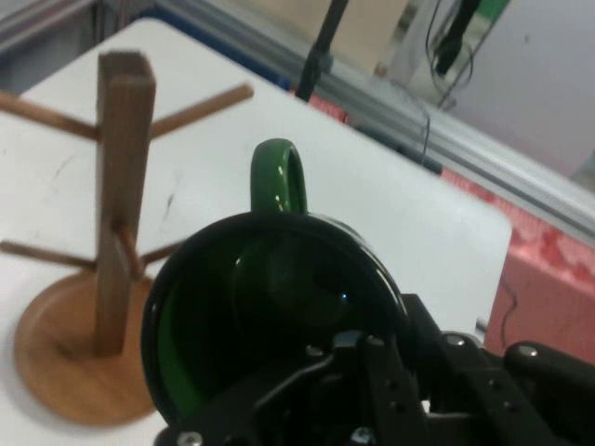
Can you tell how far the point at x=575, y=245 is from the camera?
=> I'd estimate 115.5 cm.
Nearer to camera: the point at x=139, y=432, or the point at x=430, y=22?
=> The closer one is the point at x=139, y=432.
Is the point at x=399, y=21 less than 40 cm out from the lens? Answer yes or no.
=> no
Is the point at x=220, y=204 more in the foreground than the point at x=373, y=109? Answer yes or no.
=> yes
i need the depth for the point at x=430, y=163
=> Maybe 102.1 cm.
